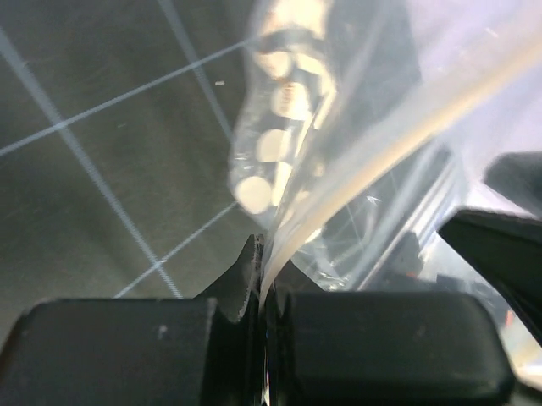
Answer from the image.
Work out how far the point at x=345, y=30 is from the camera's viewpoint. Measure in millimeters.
288

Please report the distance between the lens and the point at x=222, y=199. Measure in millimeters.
271

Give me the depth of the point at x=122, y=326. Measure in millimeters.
33

